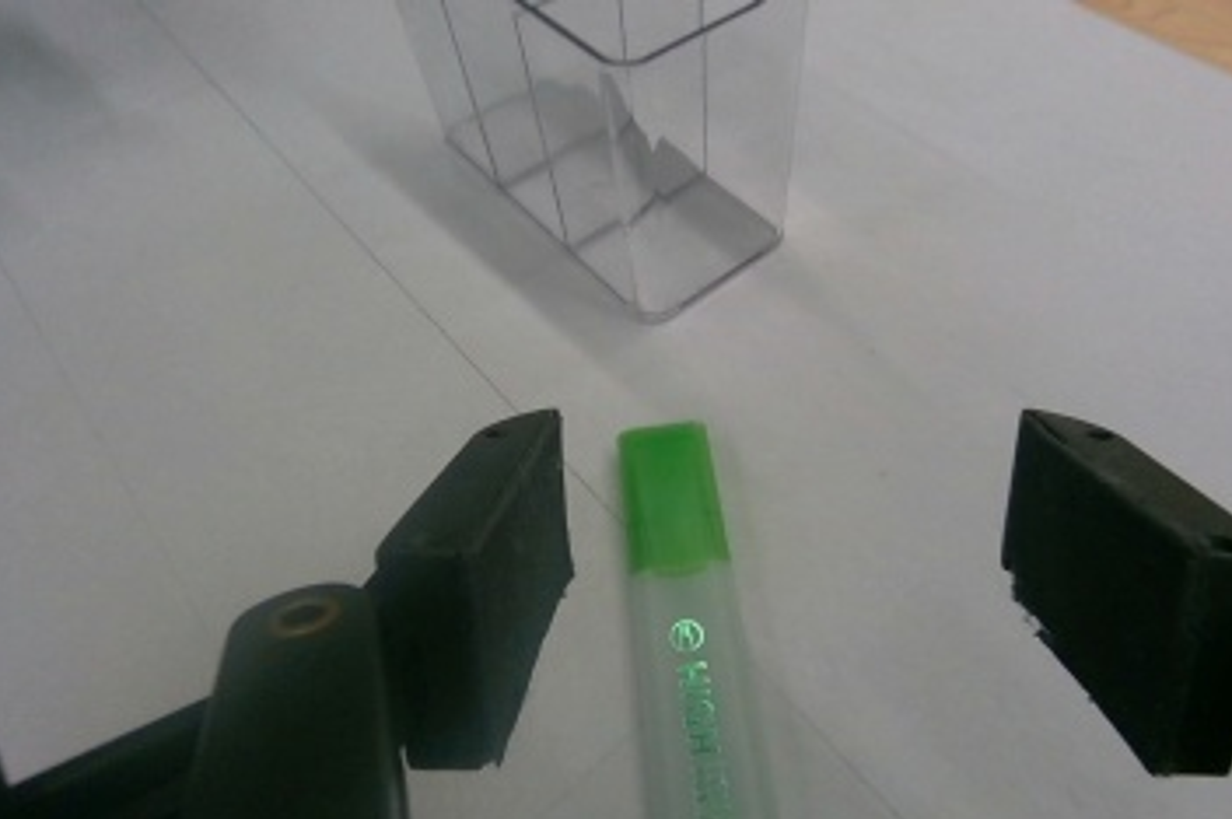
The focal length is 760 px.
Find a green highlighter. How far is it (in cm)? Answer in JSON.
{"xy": [712, 803], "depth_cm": 15.0}
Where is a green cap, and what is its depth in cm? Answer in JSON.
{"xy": [677, 526], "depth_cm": 18.2}
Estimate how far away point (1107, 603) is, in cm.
7.8
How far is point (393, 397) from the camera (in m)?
0.218
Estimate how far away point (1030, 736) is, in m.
0.170
